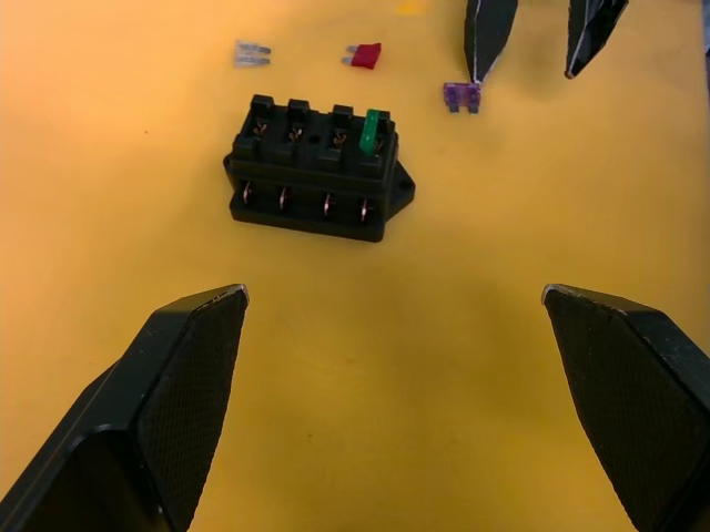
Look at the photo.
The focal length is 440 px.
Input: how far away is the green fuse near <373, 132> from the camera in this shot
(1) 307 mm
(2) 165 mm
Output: 2
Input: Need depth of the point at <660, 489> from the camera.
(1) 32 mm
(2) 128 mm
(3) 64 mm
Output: 3
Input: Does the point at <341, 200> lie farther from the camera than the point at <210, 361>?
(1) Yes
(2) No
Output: 1
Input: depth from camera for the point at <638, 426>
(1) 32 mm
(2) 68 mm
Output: 2
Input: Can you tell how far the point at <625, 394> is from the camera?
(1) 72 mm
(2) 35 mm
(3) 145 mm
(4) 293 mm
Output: 1
